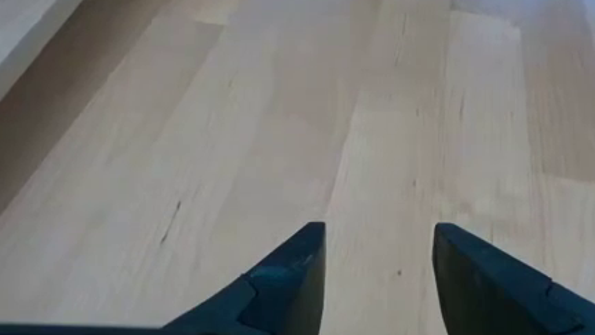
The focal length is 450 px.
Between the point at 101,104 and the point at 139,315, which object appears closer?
the point at 139,315

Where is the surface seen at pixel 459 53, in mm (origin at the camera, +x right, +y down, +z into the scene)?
(96, -67, 256)

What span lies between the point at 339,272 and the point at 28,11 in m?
0.182

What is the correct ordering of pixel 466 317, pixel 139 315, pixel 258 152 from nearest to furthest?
pixel 466 317, pixel 139 315, pixel 258 152

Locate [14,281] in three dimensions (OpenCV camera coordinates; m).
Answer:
(-0.109, 0.044, 0.179)

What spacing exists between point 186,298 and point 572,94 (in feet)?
0.729

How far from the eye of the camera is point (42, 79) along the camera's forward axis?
0.809 feet

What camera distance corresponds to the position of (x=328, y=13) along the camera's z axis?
0.280 metres

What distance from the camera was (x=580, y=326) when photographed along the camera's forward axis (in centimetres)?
5.7

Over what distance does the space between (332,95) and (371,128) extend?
0.097 feet

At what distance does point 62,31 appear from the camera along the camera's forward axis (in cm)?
27.2

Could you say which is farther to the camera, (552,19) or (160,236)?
(552,19)

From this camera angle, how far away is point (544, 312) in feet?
0.200

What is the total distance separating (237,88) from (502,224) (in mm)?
148

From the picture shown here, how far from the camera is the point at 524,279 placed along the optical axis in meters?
0.072

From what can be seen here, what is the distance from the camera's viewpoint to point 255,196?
20.0cm

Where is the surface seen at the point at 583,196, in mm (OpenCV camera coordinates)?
(131, 13, 194)

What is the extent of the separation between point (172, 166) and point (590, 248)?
18.7 cm

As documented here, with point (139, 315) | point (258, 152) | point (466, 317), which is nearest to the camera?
point (466, 317)

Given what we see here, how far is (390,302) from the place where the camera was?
169 millimetres

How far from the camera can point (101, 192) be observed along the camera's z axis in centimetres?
20.3

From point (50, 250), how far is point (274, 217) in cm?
9.1

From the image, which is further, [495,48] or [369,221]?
[495,48]
